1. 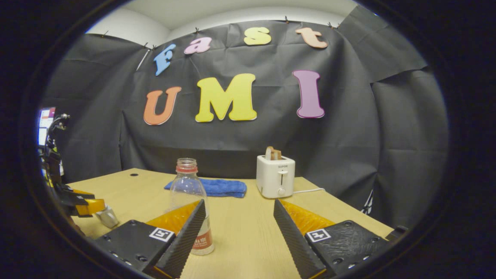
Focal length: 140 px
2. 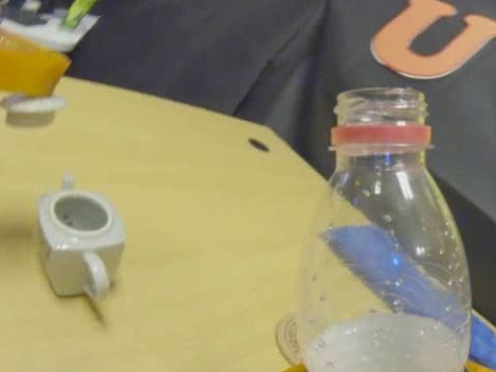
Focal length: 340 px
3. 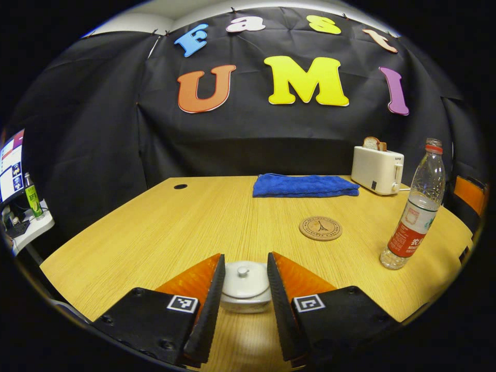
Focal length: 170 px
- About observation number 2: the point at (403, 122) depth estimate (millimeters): 95
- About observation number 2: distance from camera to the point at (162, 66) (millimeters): 986
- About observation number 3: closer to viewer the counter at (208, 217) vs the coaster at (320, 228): coaster
